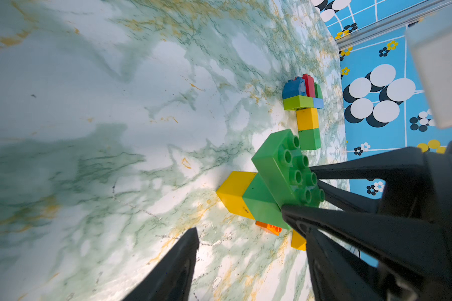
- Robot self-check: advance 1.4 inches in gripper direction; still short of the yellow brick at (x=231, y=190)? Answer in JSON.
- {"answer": true}
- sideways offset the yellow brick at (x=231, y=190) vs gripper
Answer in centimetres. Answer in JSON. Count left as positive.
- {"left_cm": 1.7}
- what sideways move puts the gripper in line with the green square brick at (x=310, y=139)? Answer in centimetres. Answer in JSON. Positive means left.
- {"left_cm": -12.0}
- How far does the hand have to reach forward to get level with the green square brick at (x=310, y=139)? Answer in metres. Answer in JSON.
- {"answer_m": 0.231}
